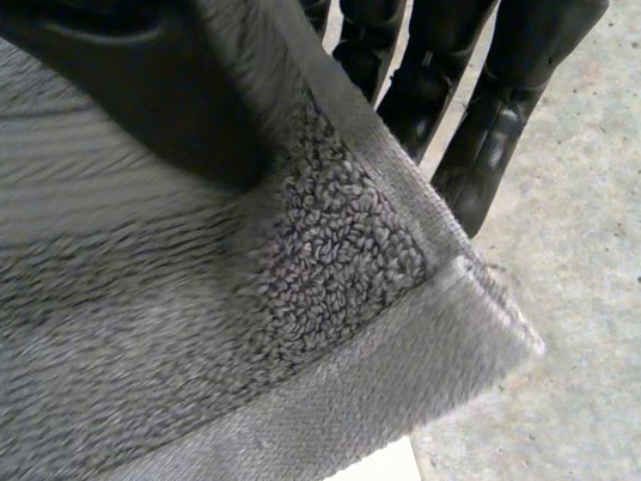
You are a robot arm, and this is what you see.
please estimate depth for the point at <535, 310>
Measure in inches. About 19 in.
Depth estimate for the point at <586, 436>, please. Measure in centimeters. I'd estimate 46 cm.
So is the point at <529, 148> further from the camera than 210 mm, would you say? yes
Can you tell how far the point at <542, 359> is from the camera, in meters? About 0.47 m from the camera.
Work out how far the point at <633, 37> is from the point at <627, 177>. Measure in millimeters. Around 136 mm.
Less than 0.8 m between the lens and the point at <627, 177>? yes
